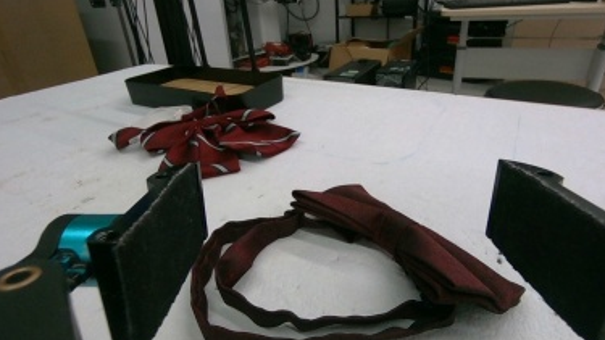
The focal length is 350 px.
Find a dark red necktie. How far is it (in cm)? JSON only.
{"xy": [455, 281], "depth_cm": 13.2}
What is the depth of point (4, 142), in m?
0.365
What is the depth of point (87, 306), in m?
0.170
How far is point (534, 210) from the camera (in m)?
0.083
